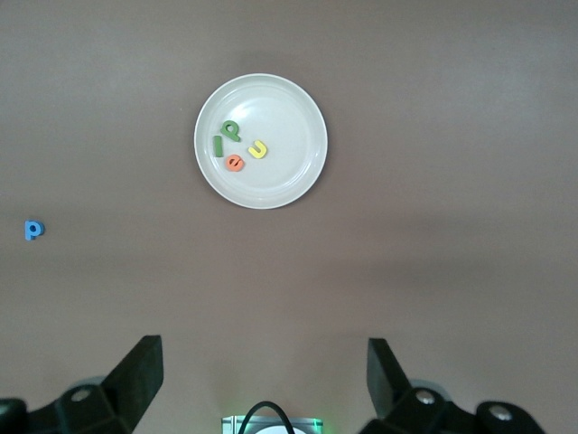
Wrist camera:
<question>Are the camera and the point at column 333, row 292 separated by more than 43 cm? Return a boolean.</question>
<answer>True</answer>
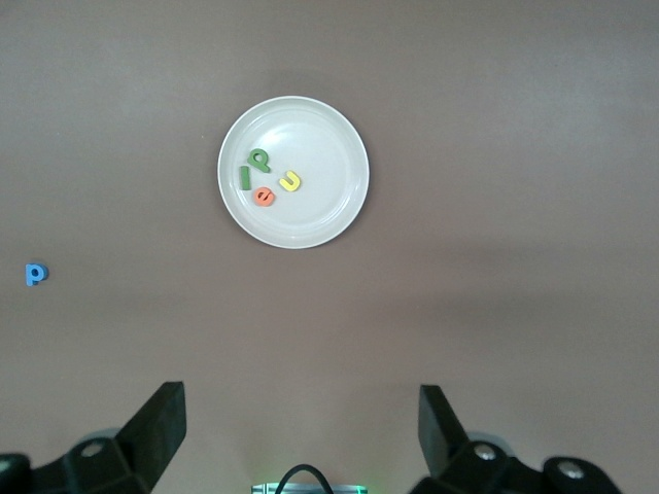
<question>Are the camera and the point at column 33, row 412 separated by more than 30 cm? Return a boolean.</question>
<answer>True</answer>
